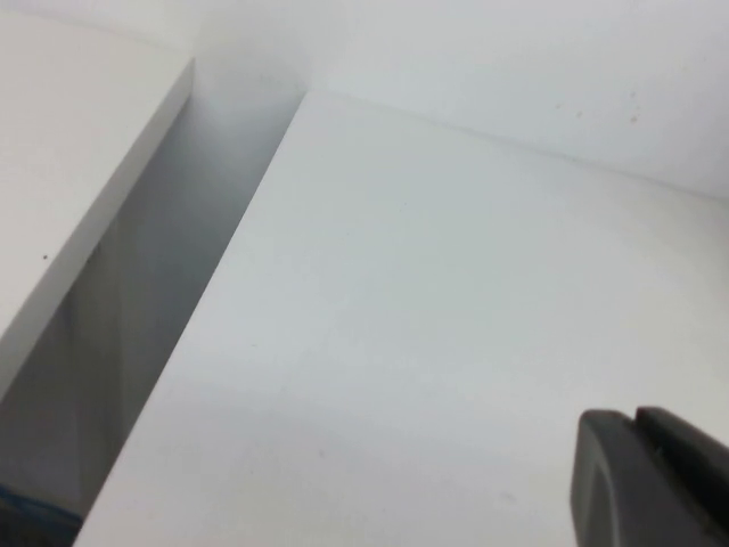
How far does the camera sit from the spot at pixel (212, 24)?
0.528 meters.

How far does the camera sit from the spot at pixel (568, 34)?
0.521 meters.

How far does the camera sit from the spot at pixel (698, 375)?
0.389 meters.

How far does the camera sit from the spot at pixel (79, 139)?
0.419 meters.

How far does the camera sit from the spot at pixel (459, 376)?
0.340 meters.

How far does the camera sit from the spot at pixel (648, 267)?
0.467 meters.

